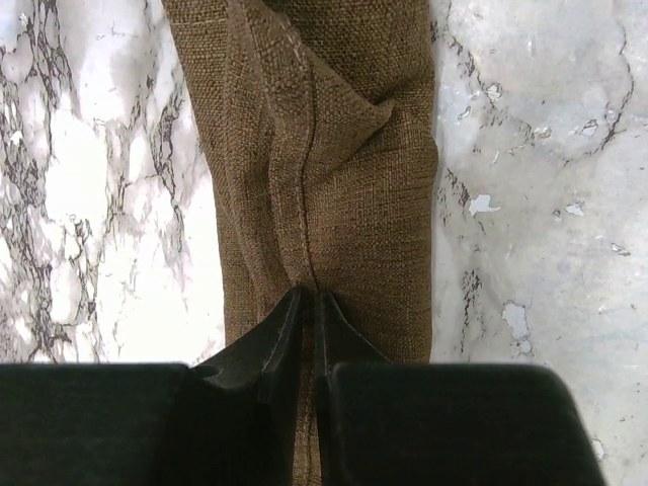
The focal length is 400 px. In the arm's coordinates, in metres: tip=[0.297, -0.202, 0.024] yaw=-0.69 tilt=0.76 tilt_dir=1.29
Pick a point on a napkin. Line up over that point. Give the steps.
Napkin: at (334, 152)
Going straight down, the gripper lands at: (320, 289)
Offset right in the picture ≈ 0.014 m
Offset up in the picture ≈ 0.053 m
Picture right, in the arm's axes = (cos(yaw), sin(yaw)) = (cos(-0.69), sin(-0.69)) = (0.771, -0.637)
Picture up, in the arm's axes = (-sin(yaw), cos(yaw)) = (0.637, 0.771)
Move = offset right × picture right + offset up × picture up = 0.014 × (0.771, -0.637) + 0.053 × (0.637, 0.771) = (0.045, 0.032) m
Goal = tip + move = (0.297, -0.202) + (0.045, 0.032) = (0.342, -0.170) m
Distance to move = √(0.045² + 0.032²) = 0.055 m
Lined up before the move (within 0.02 m)? 0.055 ≥ 0.02, so no
